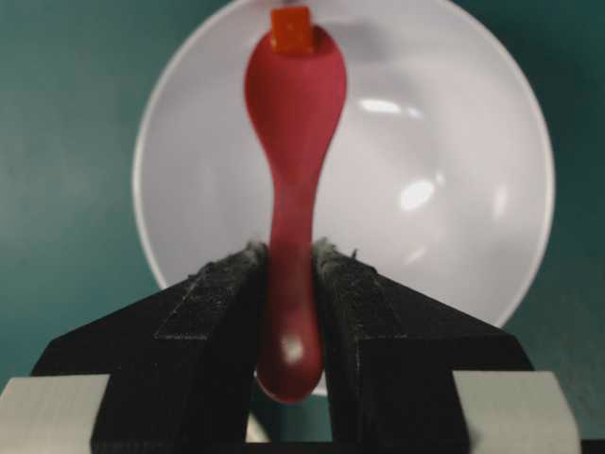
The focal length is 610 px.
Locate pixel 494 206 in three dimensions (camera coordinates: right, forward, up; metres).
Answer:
(0.076, 0.239, 0.011)

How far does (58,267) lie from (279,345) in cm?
20.2

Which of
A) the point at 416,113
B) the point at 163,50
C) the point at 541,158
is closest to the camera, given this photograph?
the point at 541,158

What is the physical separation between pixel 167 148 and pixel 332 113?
0.09 m

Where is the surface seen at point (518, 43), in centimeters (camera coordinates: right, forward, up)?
(9.8, 27.5, 8.6)

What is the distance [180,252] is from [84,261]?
9.4 centimetres

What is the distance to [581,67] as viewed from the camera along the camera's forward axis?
0.27 meters

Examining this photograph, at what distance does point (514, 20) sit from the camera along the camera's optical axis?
0.28 m

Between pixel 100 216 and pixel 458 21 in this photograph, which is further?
pixel 100 216

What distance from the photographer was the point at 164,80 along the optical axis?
23.2cm

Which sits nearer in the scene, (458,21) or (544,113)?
(458,21)

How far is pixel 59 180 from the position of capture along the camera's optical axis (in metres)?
0.32

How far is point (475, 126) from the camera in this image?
244mm

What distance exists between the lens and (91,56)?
0.31 metres

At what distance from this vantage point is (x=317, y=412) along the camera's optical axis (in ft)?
0.98

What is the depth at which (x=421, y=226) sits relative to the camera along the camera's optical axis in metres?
0.27

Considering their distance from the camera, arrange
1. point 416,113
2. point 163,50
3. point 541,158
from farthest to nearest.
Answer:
1. point 163,50
2. point 416,113
3. point 541,158

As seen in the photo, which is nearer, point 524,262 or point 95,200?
point 524,262

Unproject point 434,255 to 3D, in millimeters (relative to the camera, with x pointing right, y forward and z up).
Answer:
(58, 264, -9)

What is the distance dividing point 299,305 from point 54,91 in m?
0.22

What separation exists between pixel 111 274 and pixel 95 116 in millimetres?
80

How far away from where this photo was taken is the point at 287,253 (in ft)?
0.54

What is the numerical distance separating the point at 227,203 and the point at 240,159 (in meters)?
0.02
